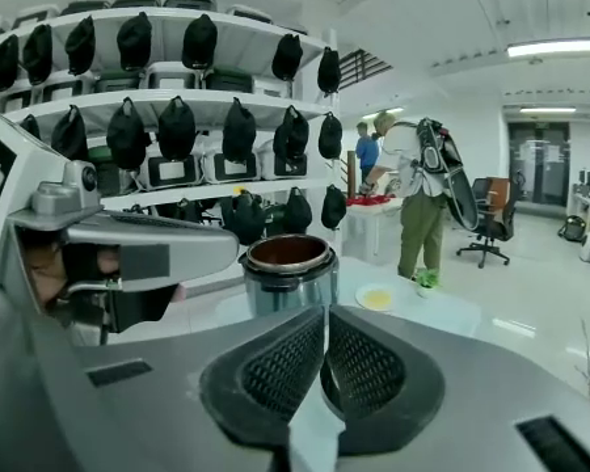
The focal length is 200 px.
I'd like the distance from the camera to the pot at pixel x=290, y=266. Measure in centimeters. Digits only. 44.4
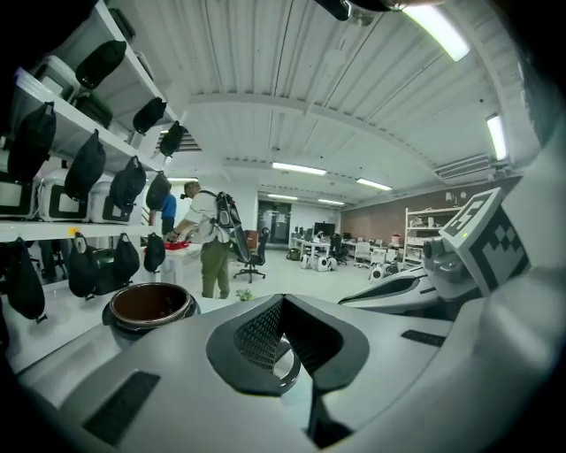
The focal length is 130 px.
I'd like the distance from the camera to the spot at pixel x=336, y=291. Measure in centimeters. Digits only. 235.1
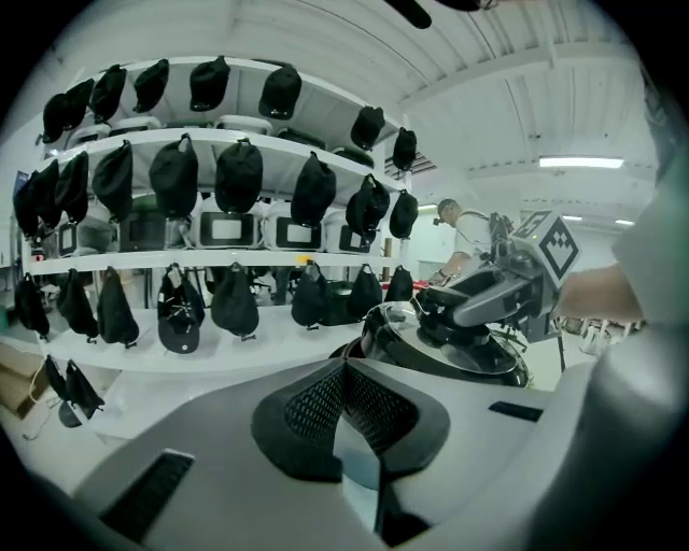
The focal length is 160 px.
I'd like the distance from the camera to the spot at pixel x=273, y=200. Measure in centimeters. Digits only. 107.6
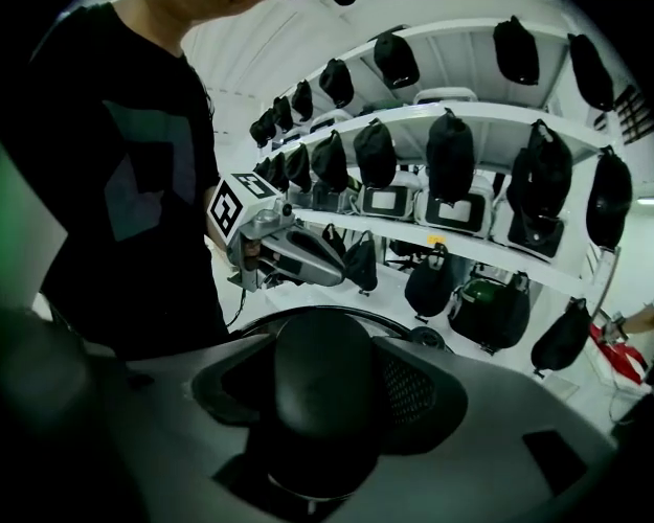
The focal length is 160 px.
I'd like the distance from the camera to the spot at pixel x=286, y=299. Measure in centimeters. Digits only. 148.2
